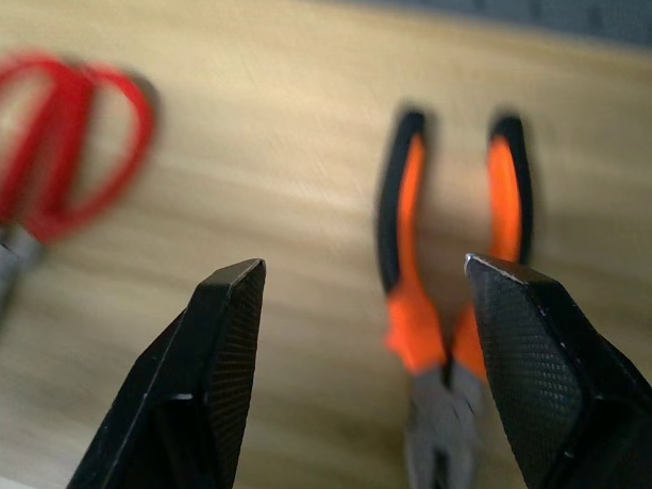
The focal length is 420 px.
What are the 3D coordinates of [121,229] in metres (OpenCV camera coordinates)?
(-0.091, -0.007, 0.184)

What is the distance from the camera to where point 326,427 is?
15.5 cm

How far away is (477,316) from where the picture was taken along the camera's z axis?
99mm

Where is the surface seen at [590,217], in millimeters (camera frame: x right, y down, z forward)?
(107, -11, 168)

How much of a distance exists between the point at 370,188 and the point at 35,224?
147 mm

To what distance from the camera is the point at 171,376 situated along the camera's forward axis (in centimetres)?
6.2

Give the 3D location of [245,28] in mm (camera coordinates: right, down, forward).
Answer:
(-40, -108, 207)

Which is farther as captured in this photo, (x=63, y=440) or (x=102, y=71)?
(x=102, y=71)

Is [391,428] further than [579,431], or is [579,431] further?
[391,428]

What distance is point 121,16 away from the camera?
21.5cm

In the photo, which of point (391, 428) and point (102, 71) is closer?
point (391, 428)

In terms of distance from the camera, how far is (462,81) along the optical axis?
189 mm

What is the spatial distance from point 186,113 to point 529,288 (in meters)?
0.174

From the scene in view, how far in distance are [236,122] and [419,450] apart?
155mm

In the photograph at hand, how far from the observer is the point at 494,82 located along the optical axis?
0.615ft

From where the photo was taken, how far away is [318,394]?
0.159 metres

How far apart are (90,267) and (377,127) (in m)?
0.140

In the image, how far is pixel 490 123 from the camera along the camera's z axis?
7.17 inches

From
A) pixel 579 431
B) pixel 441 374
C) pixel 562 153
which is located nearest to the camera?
pixel 579 431

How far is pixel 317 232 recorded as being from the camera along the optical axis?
6.95 inches

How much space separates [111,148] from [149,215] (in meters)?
0.041

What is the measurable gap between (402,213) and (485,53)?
3.74 inches

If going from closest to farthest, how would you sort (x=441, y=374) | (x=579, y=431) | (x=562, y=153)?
(x=579, y=431), (x=441, y=374), (x=562, y=153)
